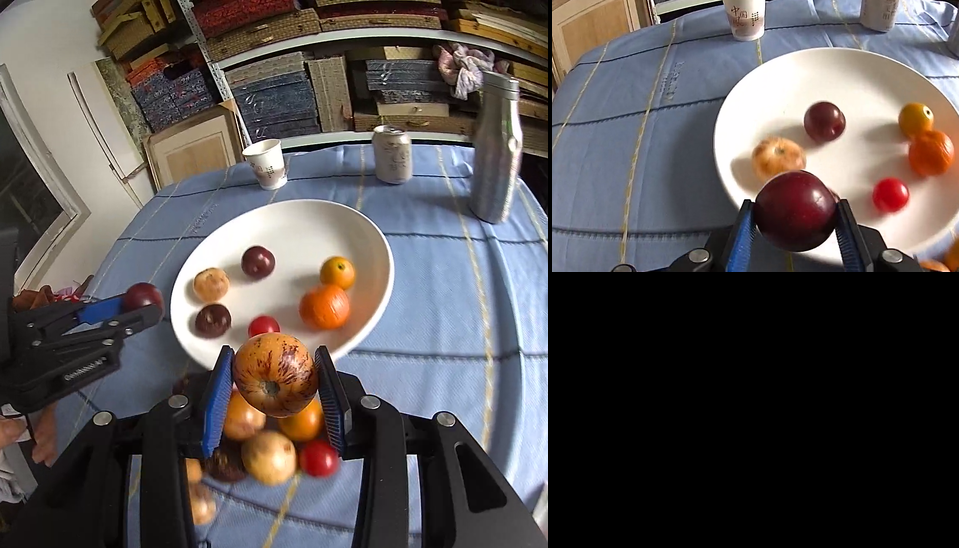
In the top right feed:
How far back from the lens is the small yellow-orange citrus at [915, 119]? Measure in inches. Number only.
9.3
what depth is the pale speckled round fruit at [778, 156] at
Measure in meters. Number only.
0.208
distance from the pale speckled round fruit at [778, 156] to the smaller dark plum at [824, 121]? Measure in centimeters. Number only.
5.7
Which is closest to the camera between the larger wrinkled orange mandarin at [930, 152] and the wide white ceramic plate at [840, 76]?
larger wrinkled orange mandarin
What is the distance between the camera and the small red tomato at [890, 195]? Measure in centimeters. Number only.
19.4
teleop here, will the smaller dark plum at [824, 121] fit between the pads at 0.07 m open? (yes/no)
yes
